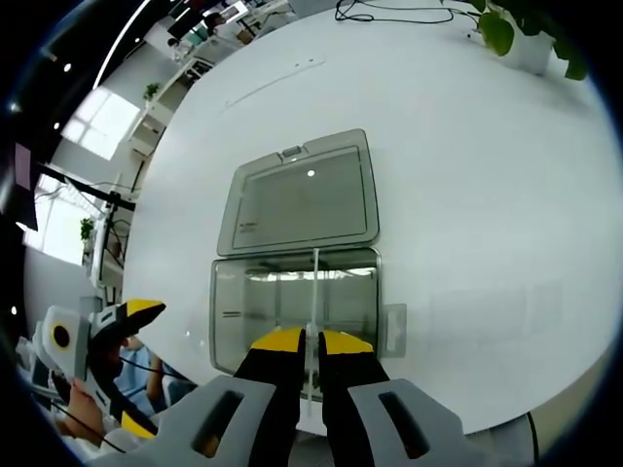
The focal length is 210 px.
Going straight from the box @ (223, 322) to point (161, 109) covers three hundred ninety-two centimetres.
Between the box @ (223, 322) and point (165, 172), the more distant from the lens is point (165, 172).
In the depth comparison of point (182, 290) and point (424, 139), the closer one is point (424, 139).
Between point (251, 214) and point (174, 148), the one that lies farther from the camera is point (174, 148).
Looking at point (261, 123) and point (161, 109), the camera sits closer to point (261, 123).
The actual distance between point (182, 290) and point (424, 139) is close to forty centimetres.
